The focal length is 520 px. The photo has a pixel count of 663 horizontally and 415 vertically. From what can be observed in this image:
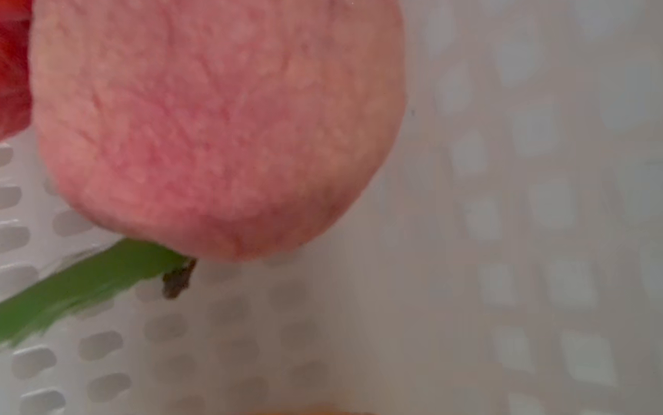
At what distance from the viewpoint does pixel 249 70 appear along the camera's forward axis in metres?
0.07

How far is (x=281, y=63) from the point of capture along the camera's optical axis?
0.226ft

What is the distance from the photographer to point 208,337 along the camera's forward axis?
0.394 feet

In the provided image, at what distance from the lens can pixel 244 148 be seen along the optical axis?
0.232ft

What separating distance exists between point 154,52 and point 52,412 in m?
0.09

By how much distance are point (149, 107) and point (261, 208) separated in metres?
0.02

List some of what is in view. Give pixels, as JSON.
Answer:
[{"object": "green leaf", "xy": [60, 297]}]

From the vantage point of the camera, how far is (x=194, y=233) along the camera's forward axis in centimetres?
7.4

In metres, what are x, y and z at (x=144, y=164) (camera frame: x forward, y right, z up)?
(0.069, -0.026, 0.006)

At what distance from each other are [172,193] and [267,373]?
6.5 centimetres

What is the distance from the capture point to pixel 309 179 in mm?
76

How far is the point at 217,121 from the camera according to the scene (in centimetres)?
6.9

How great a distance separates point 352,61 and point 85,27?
0.04 metres

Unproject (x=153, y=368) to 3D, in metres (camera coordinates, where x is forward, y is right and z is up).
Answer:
(0.117, -0.043, -0.036)

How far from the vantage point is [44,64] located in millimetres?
67
